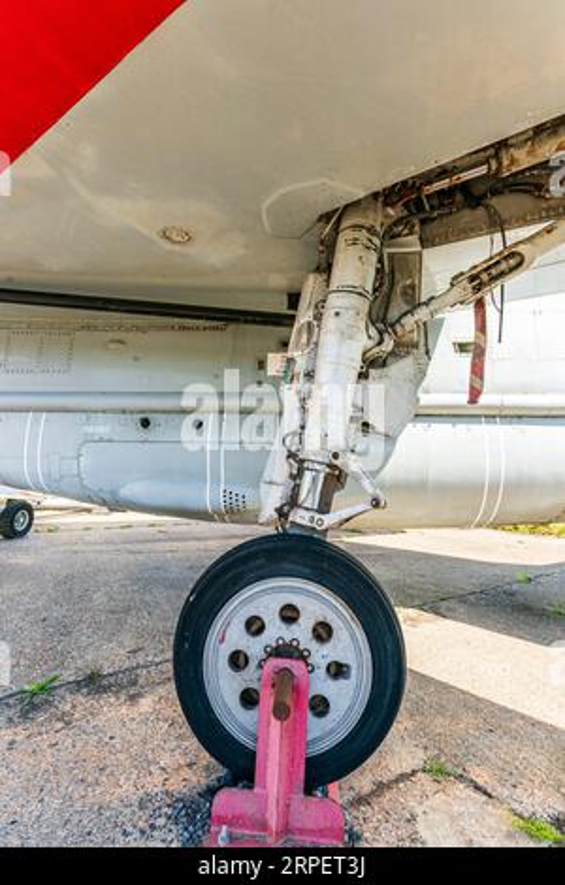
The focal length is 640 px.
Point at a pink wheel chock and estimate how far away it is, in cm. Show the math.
Position in the image: (279, 774)
Edges: (272, 846), (289, 659)
Span in the image = √((289 - 272)² + (846 - 659)²) = 188 px
Actual span ≈ 52.7 cm
Depth = focal length × actual span / span in the image = 640 × 52.7 / 188 = 179.4 cm
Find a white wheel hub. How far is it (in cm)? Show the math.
Position in the image: (307, 637)
Edges: (209, 631), (370, 686)
Span in the image = √((370 - 209)² + (686 - 631)²) = 170 px
Actual span ≈ 52.7 cm
Depth = focal length × actual span / span in the image = 640 × 52.7 / 170 = 198.4 cm
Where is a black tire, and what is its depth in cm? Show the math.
Position in the image: (341, 586)
Edges: (217, 562), (377, 746)
Span in the image = √((377 - 217)² + (746 - 562)²) = 244 px
Actual span ≈ 75.3 cm
Depth = focal length × actual span / span in the image = 640 × 75.3 / 244 = 197.5 cm
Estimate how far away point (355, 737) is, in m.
1.94
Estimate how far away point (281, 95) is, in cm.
167.2
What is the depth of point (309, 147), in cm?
189.0
